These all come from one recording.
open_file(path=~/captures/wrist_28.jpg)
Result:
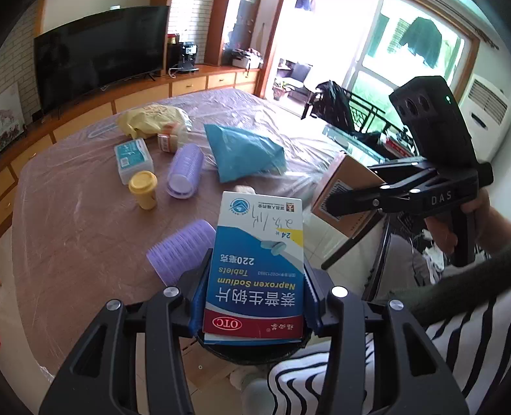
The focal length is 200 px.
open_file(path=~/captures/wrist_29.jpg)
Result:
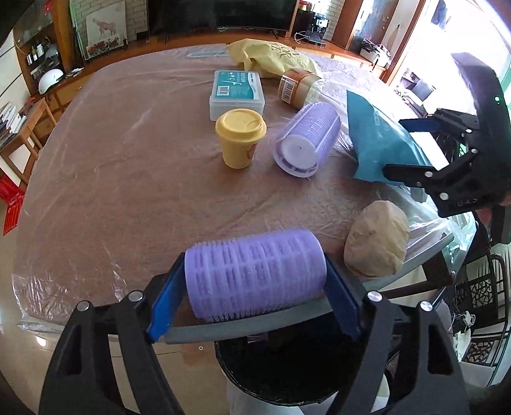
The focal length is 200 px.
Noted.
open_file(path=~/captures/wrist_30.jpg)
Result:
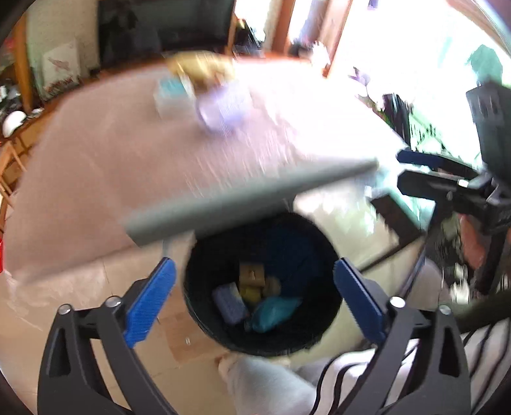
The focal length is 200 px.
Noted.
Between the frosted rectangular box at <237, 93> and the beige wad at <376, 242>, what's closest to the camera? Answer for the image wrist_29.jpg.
the beige wad
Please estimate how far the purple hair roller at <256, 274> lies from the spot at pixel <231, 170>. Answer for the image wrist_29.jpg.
0.095 m
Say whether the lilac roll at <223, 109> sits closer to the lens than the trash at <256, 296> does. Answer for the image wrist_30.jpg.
yes
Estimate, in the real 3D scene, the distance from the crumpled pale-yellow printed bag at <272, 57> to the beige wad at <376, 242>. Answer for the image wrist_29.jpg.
0.242 m
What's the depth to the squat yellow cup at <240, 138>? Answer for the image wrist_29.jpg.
0.126 m
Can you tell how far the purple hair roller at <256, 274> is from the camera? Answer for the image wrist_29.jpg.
0.088 m
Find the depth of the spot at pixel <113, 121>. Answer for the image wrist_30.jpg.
0.219 m
